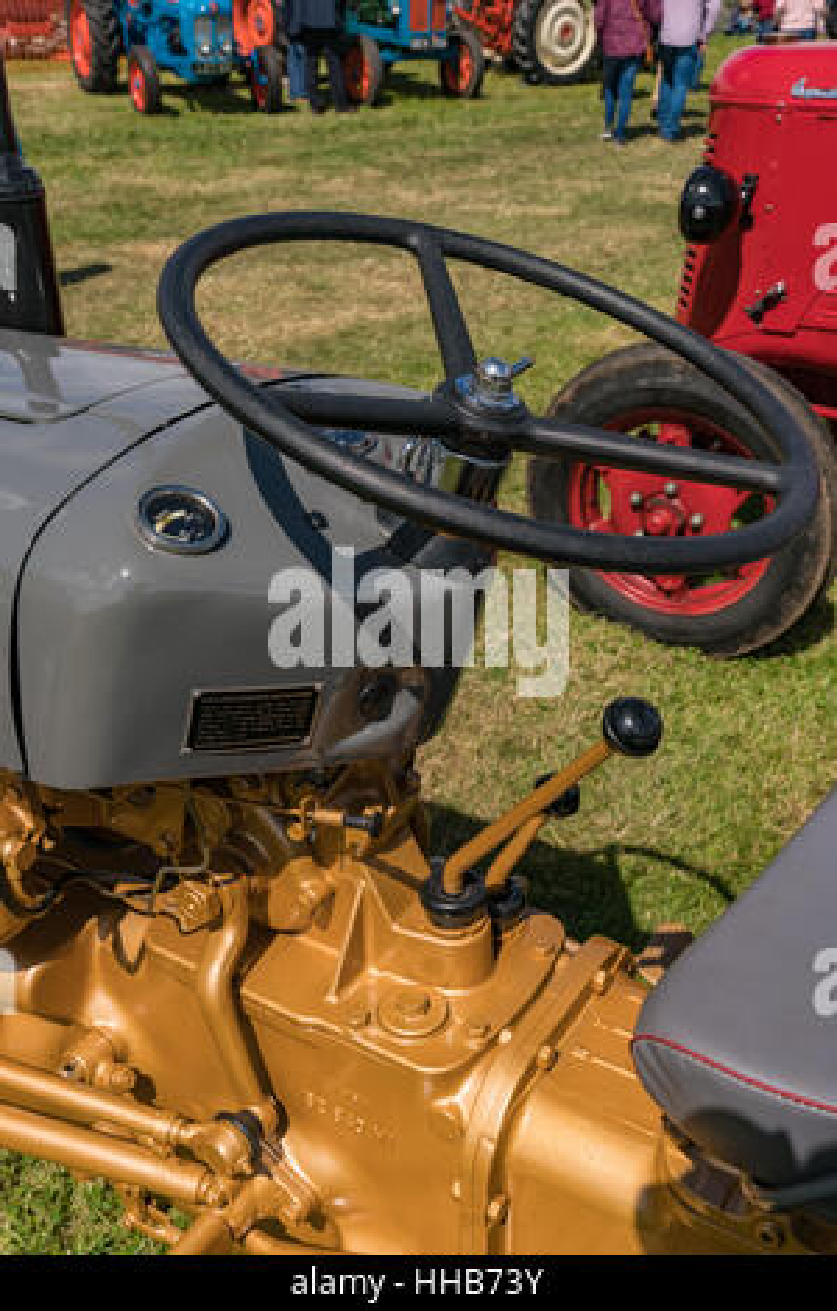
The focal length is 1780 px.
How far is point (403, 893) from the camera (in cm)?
127.7
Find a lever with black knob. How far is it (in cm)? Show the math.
Position in the image: (548, 801)
Endpoints: (428, 907), (654, 707)
Size in the image = √((654 − 428)² + (907 − 707)²) = 302 px
True size ≈ 20.5 cm
Distance from the camera = focal length × true size / size in the image = 1780 × 20.5 / 302 = 120.8 cm
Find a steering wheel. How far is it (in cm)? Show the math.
Position in the image: (489, 403)
Endpoints: (160, 291), (807, 520)
Size in the image = √((807 − 160)² + (520 − 291)²) = 686 px
True size ≈ 41.4 cm
Distance from the camera = focal length × true size / size in the image = 1780 × 41.4 / 686 = 107.4 cm
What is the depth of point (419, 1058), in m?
1.199
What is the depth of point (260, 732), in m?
1.156
